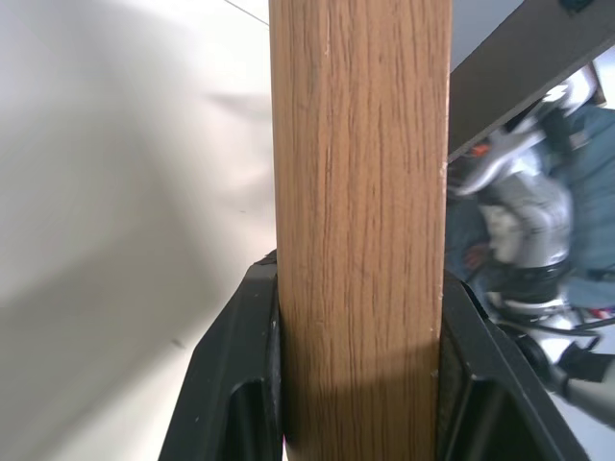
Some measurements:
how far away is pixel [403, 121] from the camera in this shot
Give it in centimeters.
About 6.1 cm
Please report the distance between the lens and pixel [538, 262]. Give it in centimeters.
About 34.2 cm
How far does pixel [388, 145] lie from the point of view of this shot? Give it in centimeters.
About 6.1 cm
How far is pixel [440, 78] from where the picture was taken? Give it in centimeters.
About 6.1 cm
